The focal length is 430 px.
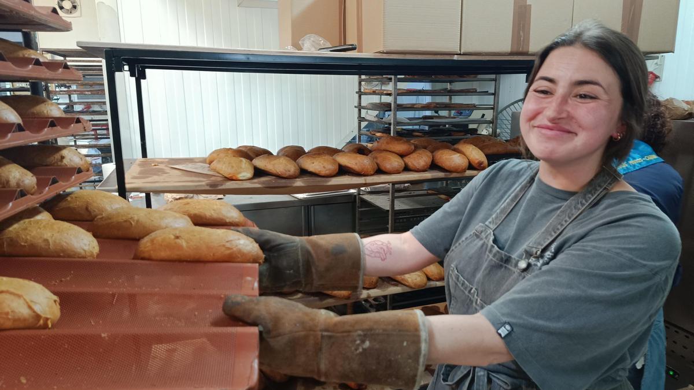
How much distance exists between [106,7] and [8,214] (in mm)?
3371

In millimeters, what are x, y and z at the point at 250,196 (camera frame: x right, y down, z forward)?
(-805, 10, 3551)

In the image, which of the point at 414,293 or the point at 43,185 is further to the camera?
the point at 414,293

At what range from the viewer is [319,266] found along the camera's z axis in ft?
4.24

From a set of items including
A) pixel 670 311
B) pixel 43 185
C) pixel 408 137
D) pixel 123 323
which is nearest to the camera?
pixel 123 323

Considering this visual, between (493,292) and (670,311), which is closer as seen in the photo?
(493,292)

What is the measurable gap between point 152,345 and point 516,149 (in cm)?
259

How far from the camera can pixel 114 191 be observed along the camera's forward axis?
229 cm

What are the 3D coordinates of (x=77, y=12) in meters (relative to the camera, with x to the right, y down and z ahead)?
(-2.07, -1.40, 3.28)

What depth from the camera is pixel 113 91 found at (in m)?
1.69

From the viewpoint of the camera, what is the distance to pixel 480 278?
1.15 metres

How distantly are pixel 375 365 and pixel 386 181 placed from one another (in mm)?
1555

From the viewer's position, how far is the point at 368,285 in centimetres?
250

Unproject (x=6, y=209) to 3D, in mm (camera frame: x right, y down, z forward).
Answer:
(-649, 28, 813)

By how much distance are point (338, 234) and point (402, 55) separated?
1.11 m

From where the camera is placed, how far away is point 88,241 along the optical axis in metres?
0.93

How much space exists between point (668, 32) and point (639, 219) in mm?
2231

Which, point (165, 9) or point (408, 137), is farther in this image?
point (165, 9)

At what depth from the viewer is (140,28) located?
4.17 metres

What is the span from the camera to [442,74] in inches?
116

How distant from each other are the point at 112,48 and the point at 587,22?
5.31 feet

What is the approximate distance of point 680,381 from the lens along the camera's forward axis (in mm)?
2215

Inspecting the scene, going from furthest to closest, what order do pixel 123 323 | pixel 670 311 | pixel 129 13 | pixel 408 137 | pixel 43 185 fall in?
pixel 129 13, pixel 408 137, pixel 670 311, pixel 43 185, pixel 123 323
